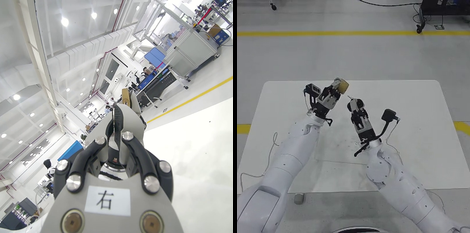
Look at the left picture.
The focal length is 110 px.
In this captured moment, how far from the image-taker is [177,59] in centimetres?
230.9

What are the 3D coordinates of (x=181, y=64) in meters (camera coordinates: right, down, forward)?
(1.438, -1.163, 2.334)

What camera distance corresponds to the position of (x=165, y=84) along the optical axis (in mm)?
2542

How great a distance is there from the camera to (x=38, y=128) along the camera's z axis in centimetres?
493.0

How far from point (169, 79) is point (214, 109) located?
93.30 inches

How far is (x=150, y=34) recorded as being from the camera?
7.877 ft

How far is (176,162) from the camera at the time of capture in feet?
1.163

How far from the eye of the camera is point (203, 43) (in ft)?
6.200

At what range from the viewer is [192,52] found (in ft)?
6.839

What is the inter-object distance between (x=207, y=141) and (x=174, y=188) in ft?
0.523

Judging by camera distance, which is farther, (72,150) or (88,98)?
(88,98)

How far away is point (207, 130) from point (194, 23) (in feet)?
8.733

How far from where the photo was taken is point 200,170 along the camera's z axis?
275 mm

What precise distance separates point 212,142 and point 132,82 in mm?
3738

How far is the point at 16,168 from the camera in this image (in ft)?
16.017

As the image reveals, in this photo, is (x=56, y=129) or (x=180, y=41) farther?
(x=56, y=129)

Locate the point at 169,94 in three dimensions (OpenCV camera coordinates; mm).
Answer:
(1375, -589, 2837)

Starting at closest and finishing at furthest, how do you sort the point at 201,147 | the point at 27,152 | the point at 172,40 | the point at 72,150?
the point at 201,147
the point at 72,150
the point at 172,40
the point at 27,152

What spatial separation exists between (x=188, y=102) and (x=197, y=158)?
1863 millimetres

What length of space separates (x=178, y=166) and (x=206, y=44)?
8.545 feet

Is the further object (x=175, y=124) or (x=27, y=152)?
(x=27, y=152)

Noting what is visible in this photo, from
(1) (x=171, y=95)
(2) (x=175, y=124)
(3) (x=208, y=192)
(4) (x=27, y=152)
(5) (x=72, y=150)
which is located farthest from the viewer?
(4) (x=27, y=152)

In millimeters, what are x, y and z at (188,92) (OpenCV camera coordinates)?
(1364, -460, 2057)
